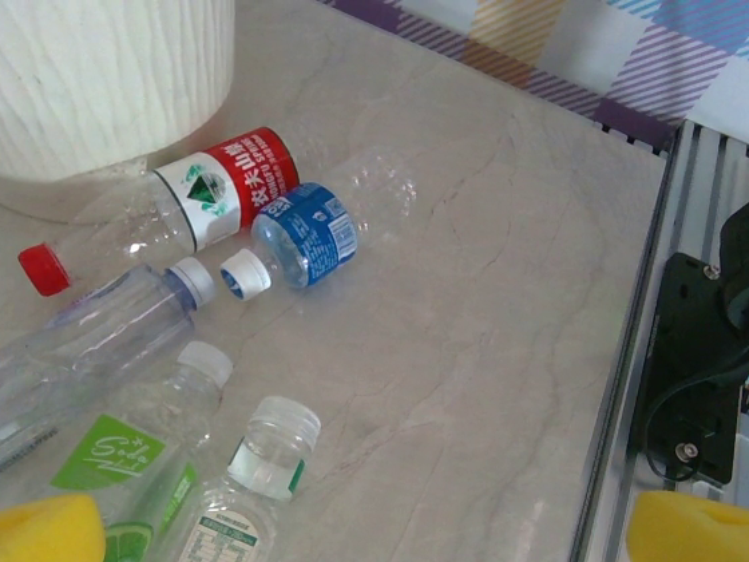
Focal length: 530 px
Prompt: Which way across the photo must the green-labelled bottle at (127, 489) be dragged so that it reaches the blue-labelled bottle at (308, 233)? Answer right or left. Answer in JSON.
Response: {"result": "right"}

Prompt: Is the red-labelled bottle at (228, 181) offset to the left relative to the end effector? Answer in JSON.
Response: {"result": true}

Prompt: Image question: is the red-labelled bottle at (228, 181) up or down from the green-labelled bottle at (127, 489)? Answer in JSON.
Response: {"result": "up"}

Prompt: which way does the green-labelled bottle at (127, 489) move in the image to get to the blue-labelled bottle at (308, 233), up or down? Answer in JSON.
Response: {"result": "up"}

